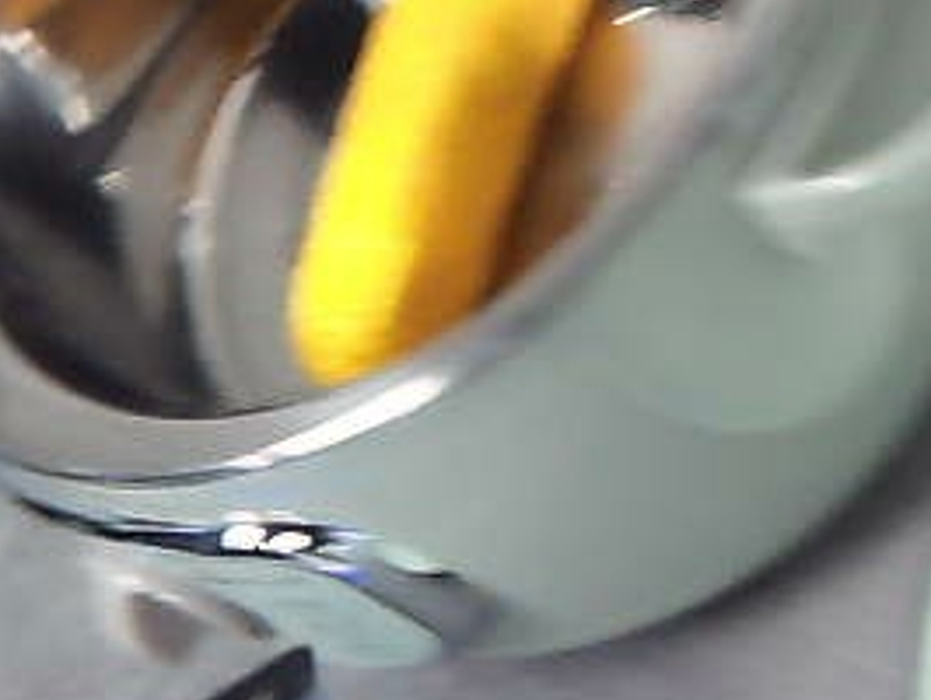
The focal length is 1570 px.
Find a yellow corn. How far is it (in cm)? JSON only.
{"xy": [439, 124], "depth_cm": 35.2}
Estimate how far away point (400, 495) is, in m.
0.269
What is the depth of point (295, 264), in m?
0.388
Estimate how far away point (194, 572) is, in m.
0.294
